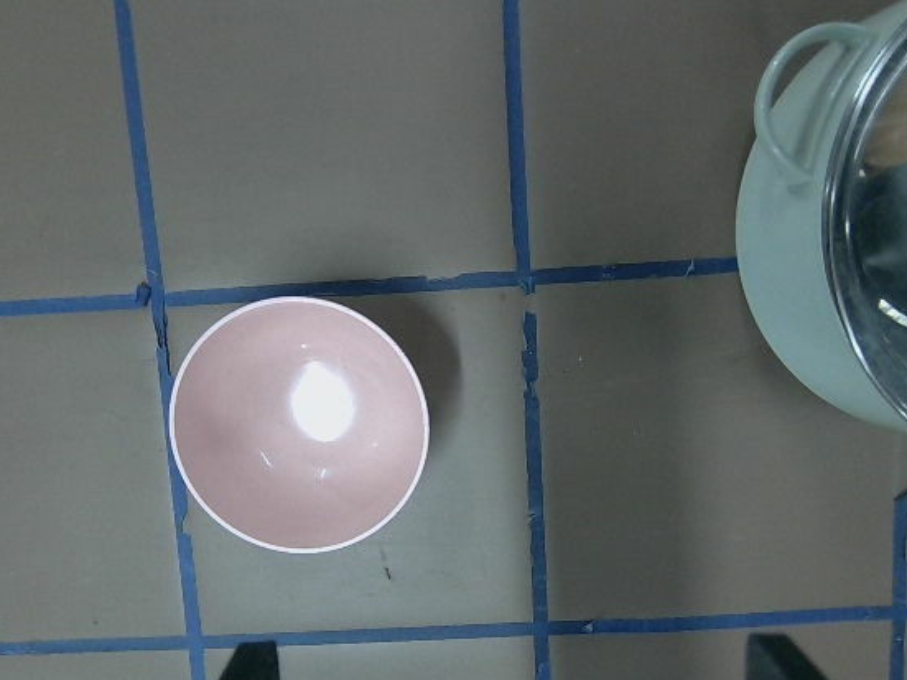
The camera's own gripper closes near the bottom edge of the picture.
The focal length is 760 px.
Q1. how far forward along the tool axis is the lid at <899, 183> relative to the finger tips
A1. Moving straight along its axis, the tool tip reaches the level of the lid at <899, 183> after 278 millimeters.

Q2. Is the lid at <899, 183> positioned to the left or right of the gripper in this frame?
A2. To bring the tool in line with the lid at <899, 183>, nudge it right.

